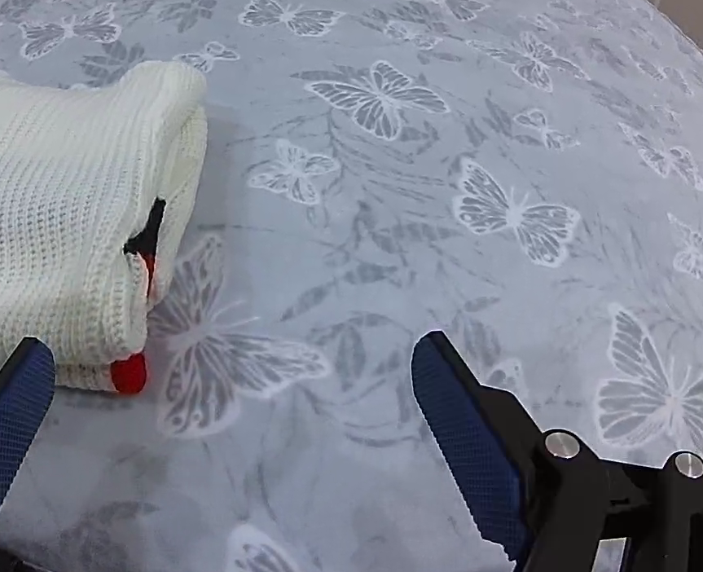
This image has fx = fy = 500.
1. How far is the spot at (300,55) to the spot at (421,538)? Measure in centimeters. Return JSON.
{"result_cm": 46.0}
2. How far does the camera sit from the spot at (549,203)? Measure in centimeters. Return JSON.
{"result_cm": 39.8}
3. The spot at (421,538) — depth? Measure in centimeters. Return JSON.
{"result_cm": 22.7}
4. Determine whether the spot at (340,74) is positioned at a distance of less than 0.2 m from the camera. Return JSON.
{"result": false}
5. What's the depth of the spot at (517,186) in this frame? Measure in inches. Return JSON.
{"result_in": 15.9}
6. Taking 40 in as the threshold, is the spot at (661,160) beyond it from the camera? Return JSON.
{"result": false}
